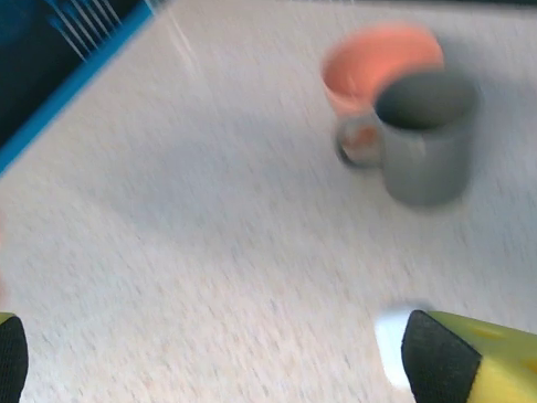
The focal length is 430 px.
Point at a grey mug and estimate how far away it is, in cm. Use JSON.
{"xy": [419, 125], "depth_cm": 38.9}
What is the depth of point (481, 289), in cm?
35.1
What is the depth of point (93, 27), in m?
0.85
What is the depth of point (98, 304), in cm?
48.7
